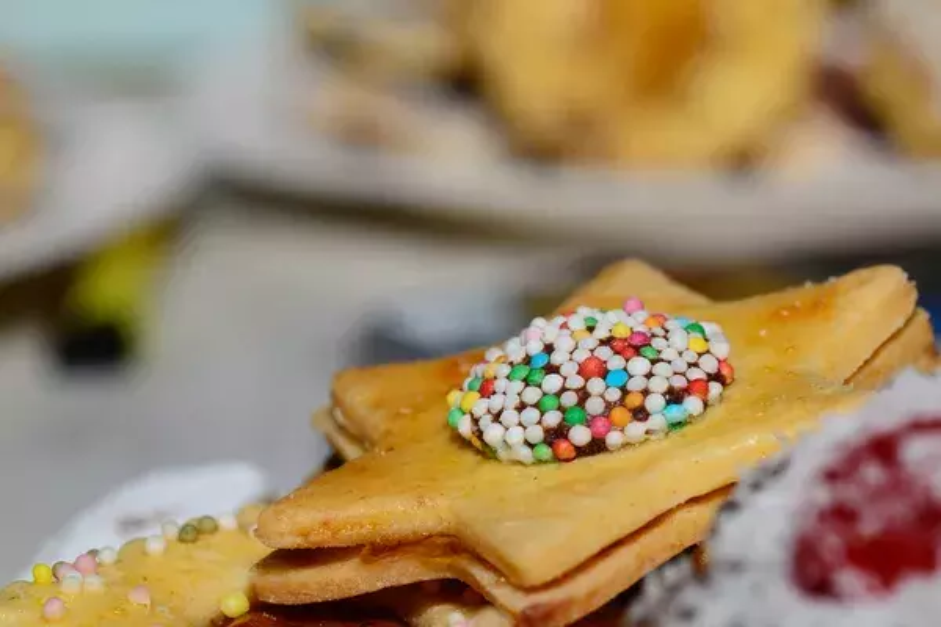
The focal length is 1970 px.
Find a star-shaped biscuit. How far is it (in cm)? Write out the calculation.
Position in the image: (604, 485)
Edge pixels: (279, 546), (910, 311)
Apparent size = √((910 − 279)² + (546 − 311)²) = 673 px
Actual size ≈ 6.0 cm
Distance = focal length × actual size ÷ apparent size = 1970 × 6.0 ÷ 673 = 17.6 cm
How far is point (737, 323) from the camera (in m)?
0.20
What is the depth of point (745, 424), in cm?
17.4
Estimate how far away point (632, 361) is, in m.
0.18
